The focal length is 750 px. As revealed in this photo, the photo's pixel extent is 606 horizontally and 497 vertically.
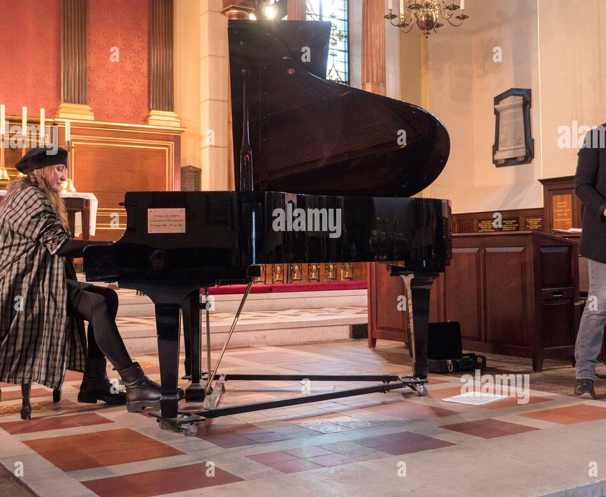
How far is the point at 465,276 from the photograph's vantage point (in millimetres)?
5017

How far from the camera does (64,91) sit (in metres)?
9.86

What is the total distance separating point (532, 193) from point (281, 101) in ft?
29.5

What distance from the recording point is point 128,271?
2802mm

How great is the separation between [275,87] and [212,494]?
180cm

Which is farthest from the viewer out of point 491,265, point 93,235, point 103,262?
point 93,235

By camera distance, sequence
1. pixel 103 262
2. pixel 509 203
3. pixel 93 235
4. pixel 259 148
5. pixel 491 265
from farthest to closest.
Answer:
pixel 509 203 → pixel 93 235 → pixel 491 265 → pixel 259 148 → pixel 103 262

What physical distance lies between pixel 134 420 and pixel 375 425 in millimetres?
1054

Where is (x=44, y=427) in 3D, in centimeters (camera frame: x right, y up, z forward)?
(-109, -76, 316)

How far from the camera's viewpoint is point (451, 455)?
255 cm

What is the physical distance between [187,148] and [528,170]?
526 cm

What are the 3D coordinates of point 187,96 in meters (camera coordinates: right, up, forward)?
(-1.66, 2.20, 10.80)

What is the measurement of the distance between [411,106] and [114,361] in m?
1.75

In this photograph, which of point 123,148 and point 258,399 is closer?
point 258,399

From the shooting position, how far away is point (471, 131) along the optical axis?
12742mm

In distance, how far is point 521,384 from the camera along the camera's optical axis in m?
4.10

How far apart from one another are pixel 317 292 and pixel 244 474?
5.29 metres

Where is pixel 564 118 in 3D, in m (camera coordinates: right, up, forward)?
(3.69, 1.83, 10.57)

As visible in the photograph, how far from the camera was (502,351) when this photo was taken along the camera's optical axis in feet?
15.6

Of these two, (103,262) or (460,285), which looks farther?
(460,285)

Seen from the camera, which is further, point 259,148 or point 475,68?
point 475,68

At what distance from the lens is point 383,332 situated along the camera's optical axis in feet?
18.5

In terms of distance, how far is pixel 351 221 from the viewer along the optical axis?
125 inches
